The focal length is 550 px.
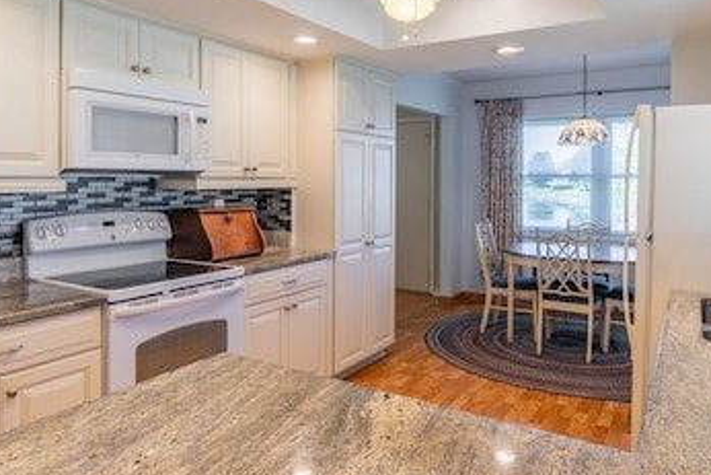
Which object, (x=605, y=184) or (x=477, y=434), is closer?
(x=477, y=434)

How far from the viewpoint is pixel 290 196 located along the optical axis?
3.67m

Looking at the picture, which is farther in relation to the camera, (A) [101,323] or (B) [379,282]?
(B) [379,282]

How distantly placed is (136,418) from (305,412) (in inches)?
12.8

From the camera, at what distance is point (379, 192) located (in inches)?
156

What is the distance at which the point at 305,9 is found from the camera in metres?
2.63

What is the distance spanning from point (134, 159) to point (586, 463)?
2.18 meters

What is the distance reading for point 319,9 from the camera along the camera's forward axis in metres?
2.74

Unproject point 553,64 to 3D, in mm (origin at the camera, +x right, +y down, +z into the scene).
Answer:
(1847, -1630, 5059)

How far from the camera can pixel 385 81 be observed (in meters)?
3.97

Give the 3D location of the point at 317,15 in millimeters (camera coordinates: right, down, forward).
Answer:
(-196, -1147, 2727)

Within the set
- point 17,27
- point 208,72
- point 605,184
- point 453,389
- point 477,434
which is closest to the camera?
point 477,434

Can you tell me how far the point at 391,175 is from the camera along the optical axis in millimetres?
4097

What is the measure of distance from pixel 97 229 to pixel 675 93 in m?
3.16

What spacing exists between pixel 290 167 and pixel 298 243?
0.51m

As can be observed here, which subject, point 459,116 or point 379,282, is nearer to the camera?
point 379,282

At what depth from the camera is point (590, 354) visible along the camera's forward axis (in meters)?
4.17

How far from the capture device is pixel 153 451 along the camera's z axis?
0.98 meters

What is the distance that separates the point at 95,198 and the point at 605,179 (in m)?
4.78

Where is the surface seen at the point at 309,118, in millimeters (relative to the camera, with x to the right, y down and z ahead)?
(-305, -793, 3548)

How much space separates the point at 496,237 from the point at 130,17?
4.39 m

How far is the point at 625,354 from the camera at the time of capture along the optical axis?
431 centimetres

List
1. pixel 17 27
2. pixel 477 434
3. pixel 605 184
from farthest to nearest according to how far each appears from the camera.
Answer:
pixel 605 184 → pixel 17 27 → pixel 477 434
